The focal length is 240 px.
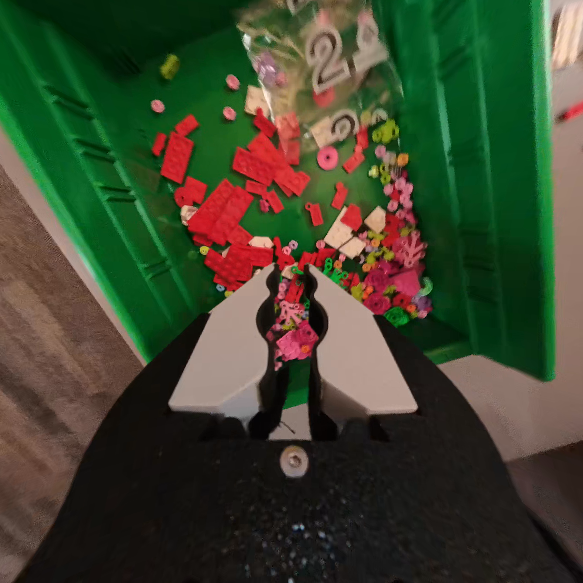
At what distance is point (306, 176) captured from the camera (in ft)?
0.619

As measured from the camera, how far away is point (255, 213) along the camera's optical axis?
204mm

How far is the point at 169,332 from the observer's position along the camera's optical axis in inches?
5.93

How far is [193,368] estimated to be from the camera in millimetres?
73

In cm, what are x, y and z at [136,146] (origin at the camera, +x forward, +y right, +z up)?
(17.2, -10.9, 10.2)

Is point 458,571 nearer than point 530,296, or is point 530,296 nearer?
point 458,571

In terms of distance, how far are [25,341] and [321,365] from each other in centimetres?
162.1

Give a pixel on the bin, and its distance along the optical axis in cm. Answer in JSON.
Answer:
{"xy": [94, 141], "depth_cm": 13.6}

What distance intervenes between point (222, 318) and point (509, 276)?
16.0cm

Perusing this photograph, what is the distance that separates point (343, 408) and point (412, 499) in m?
0.025

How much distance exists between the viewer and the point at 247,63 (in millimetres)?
173

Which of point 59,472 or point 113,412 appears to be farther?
point 59,472

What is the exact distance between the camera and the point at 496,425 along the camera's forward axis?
28.4cm

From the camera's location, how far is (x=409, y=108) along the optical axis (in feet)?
0.548

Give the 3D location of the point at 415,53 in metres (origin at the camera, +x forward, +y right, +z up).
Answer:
(0.146, 0.074, 0.142)

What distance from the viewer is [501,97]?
0.366ft

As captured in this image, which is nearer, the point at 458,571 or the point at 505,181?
the point at 458,571

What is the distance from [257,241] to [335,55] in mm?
133
